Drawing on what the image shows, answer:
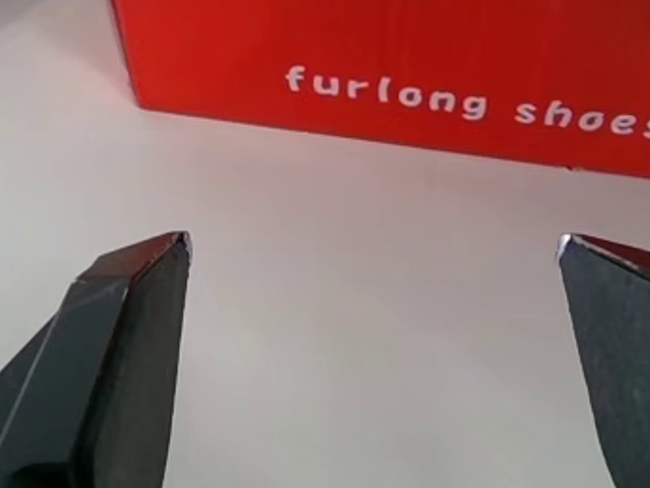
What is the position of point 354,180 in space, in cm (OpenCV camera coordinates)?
(0.8, -1.8, 20.7)

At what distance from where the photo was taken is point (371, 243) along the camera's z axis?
19.3cm

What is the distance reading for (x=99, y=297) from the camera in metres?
0.077

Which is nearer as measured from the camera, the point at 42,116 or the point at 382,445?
the point at 382,445

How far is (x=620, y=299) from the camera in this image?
0.288 ft

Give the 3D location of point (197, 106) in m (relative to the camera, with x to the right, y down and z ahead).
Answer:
(-0.037, -0.040, 0.218)

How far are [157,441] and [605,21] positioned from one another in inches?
5.55

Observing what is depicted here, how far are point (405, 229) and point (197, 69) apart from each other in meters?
0.073

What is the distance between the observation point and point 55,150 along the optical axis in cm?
21.5

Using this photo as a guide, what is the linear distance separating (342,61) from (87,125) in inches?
3.20

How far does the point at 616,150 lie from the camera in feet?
0.656

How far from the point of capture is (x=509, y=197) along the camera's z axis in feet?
0.664

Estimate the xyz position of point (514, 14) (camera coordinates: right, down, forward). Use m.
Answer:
(0.045, -0.054, 0.174)

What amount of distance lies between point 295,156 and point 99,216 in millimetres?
57

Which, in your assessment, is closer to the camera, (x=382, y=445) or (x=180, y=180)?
(x=382, y=445)

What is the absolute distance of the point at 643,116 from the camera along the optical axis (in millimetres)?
189

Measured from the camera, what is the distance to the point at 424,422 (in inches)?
6.24

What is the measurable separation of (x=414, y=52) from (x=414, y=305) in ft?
0.209

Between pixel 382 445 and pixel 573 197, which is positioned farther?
pixel 573 197

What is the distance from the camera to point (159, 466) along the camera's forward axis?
85 mm

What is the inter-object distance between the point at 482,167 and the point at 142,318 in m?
0.149
